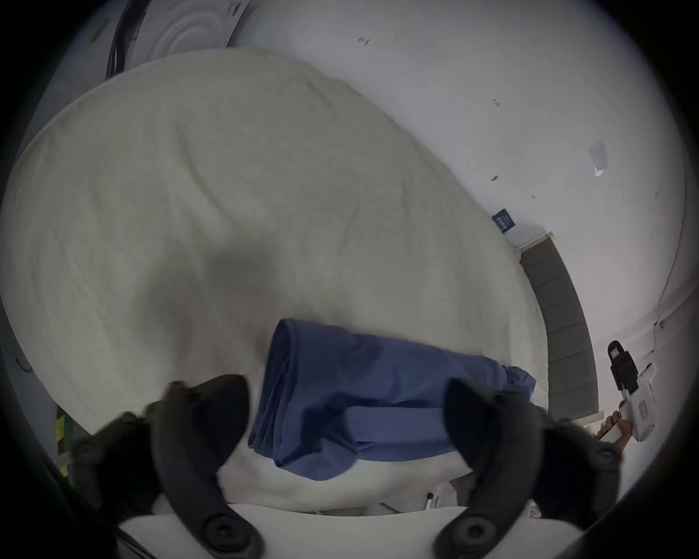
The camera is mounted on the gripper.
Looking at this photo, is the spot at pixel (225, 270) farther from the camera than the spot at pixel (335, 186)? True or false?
false

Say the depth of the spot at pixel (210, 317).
12.8 cm

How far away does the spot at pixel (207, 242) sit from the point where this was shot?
14.5 cm

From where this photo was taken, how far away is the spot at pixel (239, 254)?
15.9 cm

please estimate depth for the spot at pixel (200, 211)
14.9 cm

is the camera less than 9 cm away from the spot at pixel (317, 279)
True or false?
false

